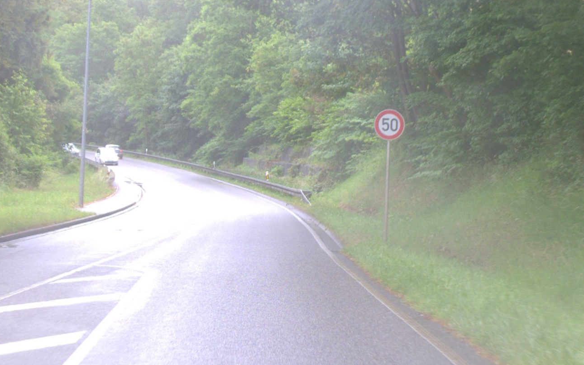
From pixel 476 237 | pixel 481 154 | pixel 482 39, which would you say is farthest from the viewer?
pixel 481 154

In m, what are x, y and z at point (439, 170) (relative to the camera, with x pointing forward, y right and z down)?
(53.36, 5.08, -0.41)

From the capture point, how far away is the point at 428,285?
19655 mm

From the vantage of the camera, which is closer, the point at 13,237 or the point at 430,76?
the point at 13,237

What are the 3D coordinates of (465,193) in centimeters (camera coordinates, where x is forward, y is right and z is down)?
(4634, 518, 33)

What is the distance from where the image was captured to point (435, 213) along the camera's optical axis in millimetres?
46537

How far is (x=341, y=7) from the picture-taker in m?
53.2

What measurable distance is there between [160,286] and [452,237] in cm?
1713

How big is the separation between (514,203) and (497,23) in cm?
754

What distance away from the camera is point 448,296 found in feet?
57.7

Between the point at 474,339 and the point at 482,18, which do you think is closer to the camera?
the point at 474,339

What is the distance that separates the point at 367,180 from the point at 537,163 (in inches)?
953

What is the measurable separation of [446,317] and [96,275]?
7.26m

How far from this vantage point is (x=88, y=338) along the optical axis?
535 inches

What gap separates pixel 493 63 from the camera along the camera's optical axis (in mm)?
42440

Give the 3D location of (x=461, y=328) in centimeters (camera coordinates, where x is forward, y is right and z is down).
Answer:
(1516, 165, 141)

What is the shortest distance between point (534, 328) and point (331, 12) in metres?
41.0

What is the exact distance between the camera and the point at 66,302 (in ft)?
56.6

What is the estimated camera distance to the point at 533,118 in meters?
42.3

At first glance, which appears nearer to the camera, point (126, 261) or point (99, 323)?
point (99, 323)

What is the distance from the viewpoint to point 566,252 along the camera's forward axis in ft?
89.4

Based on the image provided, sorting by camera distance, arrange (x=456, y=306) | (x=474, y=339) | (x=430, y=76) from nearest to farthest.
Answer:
(x=474, y=339) → (x=456, y=306) → (x=430, y=76)

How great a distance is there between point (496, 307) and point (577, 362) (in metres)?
4.07
